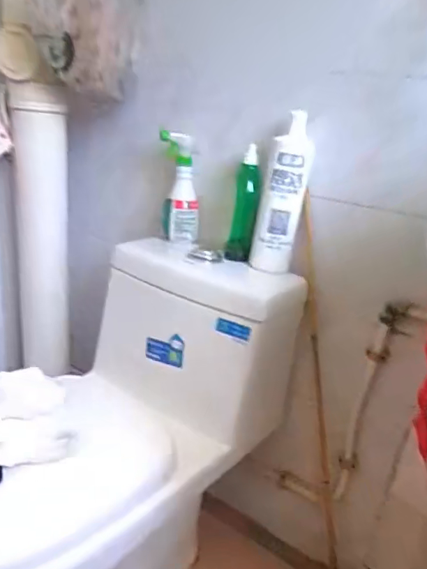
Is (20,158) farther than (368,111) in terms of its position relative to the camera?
Yes

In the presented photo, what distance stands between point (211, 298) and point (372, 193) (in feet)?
1.293

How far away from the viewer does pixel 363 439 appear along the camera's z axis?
92.7 cm

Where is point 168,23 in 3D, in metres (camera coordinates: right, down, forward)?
(-0.073, -0.423, 0.830)

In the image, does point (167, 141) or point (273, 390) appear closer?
point (273, 390)

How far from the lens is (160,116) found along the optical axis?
103.1cm

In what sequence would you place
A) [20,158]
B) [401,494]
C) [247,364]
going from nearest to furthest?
[247,364], [401,494], [20,158]

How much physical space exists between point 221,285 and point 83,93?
1.442 ft

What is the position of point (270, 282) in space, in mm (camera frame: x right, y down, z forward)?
(102, -2, 880)

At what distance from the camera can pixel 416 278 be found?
2.648 feet

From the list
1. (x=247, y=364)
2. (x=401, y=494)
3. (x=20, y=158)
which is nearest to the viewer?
(x=247, y=364)

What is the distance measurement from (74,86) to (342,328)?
0.663m

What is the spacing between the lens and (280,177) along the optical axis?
841 mm

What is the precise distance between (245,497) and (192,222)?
624 mm

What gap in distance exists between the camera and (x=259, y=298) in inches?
32.68

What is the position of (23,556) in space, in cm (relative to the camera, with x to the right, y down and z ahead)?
(-23.7, 33.9, 58.6)

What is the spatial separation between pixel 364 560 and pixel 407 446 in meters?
0.285

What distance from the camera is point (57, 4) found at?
0.797m

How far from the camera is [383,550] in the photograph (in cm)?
94.3

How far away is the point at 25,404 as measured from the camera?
66.7cm

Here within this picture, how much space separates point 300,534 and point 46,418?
66.7 cm

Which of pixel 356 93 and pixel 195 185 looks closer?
pixel 356 93

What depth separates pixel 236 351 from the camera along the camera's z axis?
807 mm
